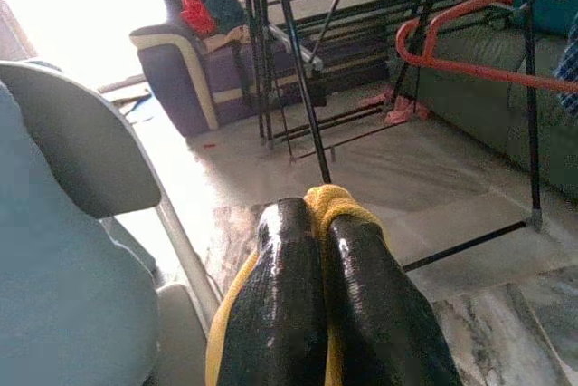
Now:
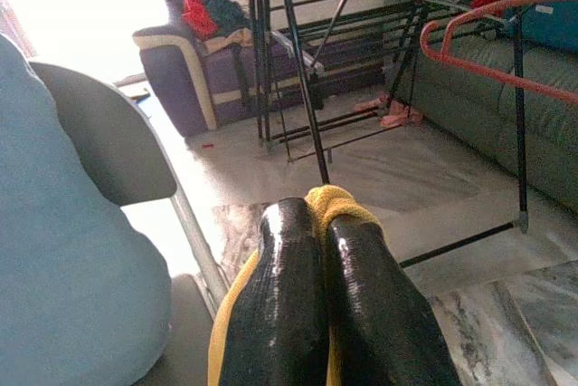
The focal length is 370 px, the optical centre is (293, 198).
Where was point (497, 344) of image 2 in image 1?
[510, 351]
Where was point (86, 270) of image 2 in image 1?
[60, 290]
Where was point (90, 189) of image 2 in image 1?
[63, 202]
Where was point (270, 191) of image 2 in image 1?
[272, 191]
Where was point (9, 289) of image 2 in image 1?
out of view
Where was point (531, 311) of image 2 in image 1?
[546, 315]
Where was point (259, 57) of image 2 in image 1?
[257, 54]
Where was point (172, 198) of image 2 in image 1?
[157, 207]
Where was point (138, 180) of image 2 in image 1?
[119, 189]
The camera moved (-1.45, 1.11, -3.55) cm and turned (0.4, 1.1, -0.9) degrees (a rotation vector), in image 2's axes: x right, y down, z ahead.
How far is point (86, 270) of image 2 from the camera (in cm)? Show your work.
Same point in image 1: (60, 290)
Lens distortion: small
Corrected for the turn = (60, 290) rotated by (-0.4, -1.1, 0.9) degrees = (48, 290)
Parallax in x = 48 − 86 = -38 px
Pixels from centre = 48 − 293 = -245 px
Depth = (focal length × move right − pixels from centre × move ahead) / parallax = (370 × (-1.45) − (-245) × (-3.55)) / (-38) = (-536.5 − 869.75) / (-38) = -1406.25 / (-38) = 37.0 cm
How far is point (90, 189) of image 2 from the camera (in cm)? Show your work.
Same point in image 1: (63, 202)
Lens distortion: small
Corrected for the turn = (63, 202) rotated by (-0.4, -1.1, 0.9) degrees = (53, 201)
Parallax in x = 53 − 90 = -37 px
Pixels from centre = 53 − 293 = -240 px
Depth = (focal length × move right − pixels from centre × move ahead) / parallax = (370 × (-1.45) − (-240) × (-3.55)) / (-37) = (-536.5 − 852) / (-37) = -1388.5 / (-37) = 37.5 cm
